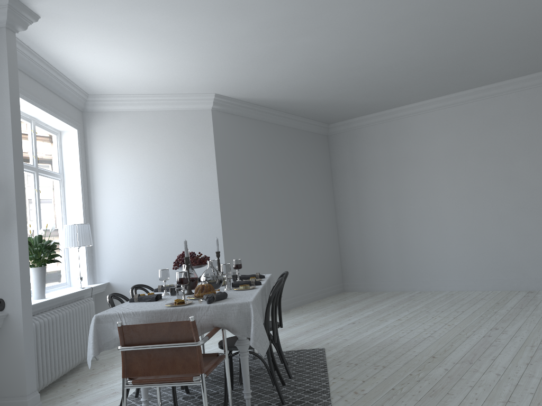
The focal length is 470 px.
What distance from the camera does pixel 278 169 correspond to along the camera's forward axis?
26.3ft

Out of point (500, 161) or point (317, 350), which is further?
point (500, 161)

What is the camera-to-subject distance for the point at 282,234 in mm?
7897

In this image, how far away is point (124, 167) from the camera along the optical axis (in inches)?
253

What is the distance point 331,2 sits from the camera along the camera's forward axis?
14.3 ft

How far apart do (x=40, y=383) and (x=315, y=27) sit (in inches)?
169

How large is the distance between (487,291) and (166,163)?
5506 mm

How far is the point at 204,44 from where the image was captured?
501cm

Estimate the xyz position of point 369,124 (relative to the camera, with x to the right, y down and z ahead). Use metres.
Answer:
(1.88, -1.51, 8.99)

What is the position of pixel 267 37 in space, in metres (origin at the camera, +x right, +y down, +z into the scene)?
(-0.04, -1.76, 4.99)

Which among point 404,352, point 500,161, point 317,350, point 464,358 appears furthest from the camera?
point 500,161

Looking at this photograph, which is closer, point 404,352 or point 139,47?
point 404,352

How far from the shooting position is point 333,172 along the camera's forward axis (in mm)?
9482

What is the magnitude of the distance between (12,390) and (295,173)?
5716 mm

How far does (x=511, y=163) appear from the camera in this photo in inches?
297

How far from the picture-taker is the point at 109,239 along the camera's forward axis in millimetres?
6302

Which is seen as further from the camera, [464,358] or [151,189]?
[151,189]

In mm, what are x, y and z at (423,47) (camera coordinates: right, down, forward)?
(1863, -1895, 5725)

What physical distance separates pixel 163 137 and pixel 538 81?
227 inches

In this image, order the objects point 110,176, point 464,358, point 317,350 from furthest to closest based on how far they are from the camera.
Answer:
point 110,176, point 317,350, point 464,358

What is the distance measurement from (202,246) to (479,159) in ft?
15.8

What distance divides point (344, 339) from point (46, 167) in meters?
4.12

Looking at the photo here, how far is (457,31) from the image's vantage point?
210 inches
